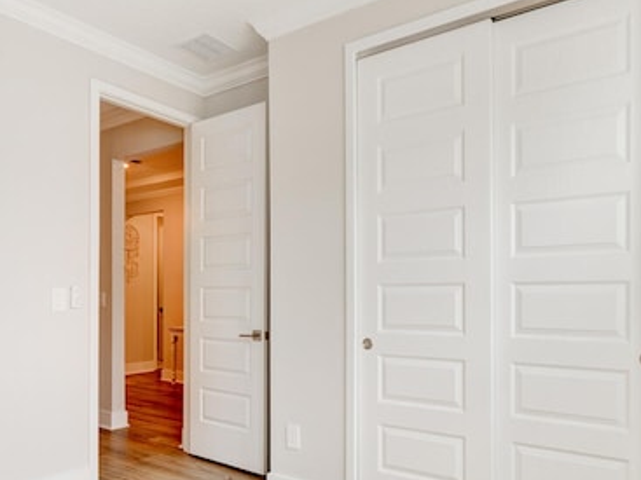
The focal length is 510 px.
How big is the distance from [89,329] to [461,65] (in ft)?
8.19

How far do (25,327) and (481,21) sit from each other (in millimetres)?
2741

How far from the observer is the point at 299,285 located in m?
2.84

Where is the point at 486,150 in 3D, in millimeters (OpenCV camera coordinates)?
(729, -382, 2262)

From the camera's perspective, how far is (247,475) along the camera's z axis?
3.15 m

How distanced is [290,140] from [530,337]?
1.66 metres

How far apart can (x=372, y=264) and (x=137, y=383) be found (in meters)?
5.09

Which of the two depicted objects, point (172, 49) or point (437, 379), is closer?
point (437, 379)

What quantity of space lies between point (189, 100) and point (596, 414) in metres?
3.21

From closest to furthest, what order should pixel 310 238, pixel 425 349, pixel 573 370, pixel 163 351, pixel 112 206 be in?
pixel 573 370 < pixel 425 349 < pixel 310 238 < pixel 112 206 < pixel 163 351

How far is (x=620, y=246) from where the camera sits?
1.94 metres

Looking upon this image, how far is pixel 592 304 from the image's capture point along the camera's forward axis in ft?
6.48

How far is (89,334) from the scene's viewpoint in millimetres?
3045

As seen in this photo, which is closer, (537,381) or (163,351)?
(537,381)

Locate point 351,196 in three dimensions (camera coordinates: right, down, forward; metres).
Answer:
(0.16, -0.21, 2.64)

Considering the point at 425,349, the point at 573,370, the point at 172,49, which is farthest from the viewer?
the point at 172,49

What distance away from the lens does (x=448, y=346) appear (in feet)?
7.57

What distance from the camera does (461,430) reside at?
2232 millimetres

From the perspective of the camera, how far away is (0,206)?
8.88ft

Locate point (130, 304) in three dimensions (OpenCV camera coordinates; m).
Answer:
(-2.76, 0.96, 7.45)

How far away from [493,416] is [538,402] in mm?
205

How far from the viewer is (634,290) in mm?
1893

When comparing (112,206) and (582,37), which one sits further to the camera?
(112,206)
